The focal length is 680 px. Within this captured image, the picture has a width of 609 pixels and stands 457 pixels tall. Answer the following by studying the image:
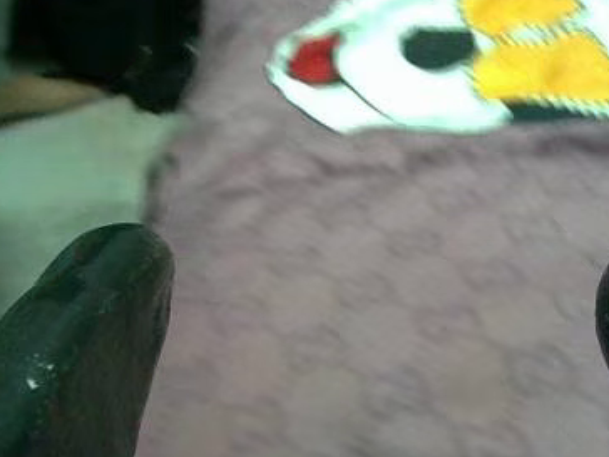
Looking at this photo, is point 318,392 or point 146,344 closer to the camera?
point 146,344

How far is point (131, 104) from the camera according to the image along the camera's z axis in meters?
1.067

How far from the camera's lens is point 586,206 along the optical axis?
0.675 feet

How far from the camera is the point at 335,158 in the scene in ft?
0.834

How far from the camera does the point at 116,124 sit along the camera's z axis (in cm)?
102.8

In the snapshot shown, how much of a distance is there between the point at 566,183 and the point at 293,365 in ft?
0.357

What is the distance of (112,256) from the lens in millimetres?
87

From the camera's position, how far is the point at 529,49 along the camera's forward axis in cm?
30.7

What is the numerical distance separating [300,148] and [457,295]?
0.340 ft

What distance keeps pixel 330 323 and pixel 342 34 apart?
19.8 centimetres

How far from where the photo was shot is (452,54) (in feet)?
1.038

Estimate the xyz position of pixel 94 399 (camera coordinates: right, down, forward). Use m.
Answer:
(-0.022, 0.018, 0.072)

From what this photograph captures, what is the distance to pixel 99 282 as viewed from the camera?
3.12 inches

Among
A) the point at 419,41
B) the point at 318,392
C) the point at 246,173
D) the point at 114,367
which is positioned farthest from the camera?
the point at 419,41

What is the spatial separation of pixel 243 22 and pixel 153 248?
0.327 m

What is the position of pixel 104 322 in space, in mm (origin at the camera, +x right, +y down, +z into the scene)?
(-22, 10, 75)

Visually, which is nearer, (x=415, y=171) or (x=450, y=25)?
(x=415, y=171)

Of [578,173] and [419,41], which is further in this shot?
[419,41]

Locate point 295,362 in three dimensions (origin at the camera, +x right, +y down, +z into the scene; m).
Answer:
(-0.002, 0.035, 0.179)

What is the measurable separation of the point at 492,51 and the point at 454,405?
0.669 ft

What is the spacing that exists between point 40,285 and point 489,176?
175 millimetres

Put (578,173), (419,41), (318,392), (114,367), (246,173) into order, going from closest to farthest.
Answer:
(114,367) → (318,392) → (578,173) → (246,173) → (419,41)

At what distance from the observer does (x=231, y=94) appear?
316 mm
